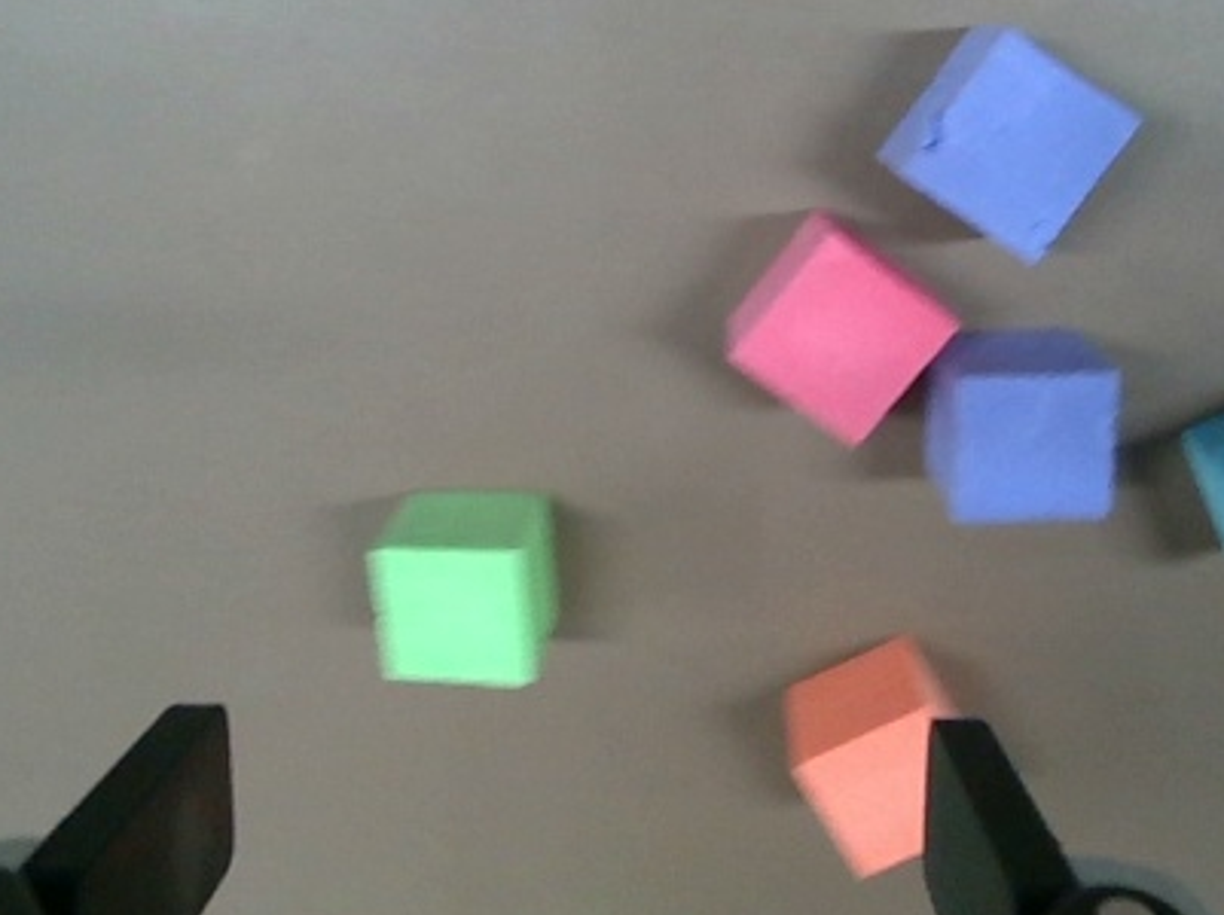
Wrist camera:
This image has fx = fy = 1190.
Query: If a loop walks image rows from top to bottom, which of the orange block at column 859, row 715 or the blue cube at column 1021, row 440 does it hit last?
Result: the orange block
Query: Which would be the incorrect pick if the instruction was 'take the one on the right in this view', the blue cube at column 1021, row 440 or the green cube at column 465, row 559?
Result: the green cube
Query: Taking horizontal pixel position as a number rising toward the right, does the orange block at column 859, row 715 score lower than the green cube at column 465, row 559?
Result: no
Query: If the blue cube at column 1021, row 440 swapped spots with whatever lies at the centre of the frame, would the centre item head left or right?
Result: right
